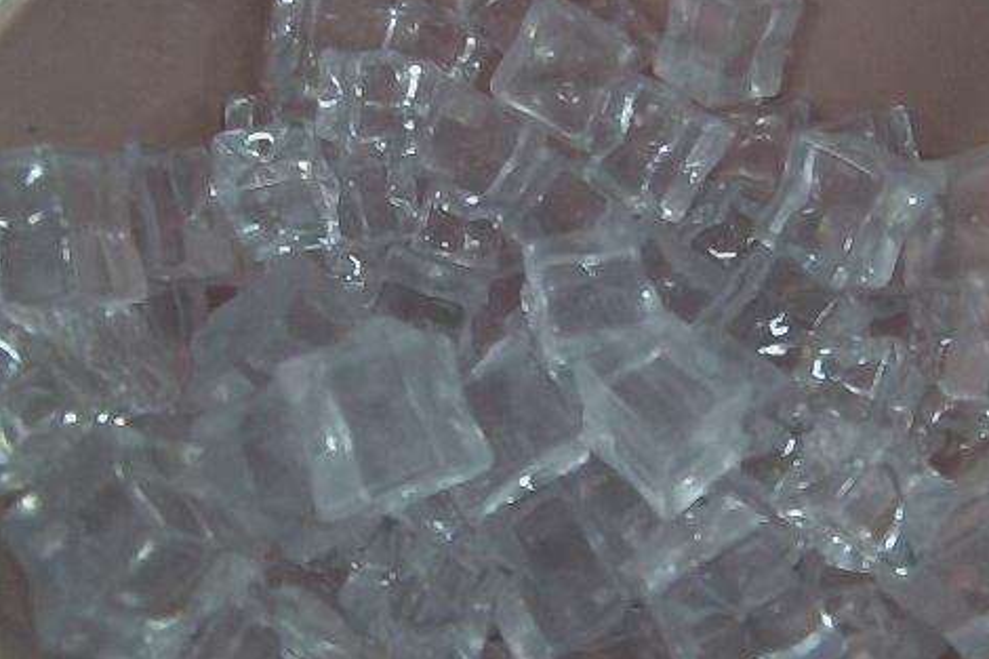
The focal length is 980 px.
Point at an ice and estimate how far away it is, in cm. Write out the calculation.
Pixel: (731, 28)
Edge pixels: (668, 20), (788, 49)
Size in pixels = sqrt((788 - 668)^2 + (49 - 20)^2) = 123 px
Real size: about 2.7 cm
Depth = focal length * real size / size in pixels = 980 * 2.7 / 123 = 21.5 cm
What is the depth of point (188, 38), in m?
0.186
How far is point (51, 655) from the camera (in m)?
0.112
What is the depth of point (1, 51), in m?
0.154
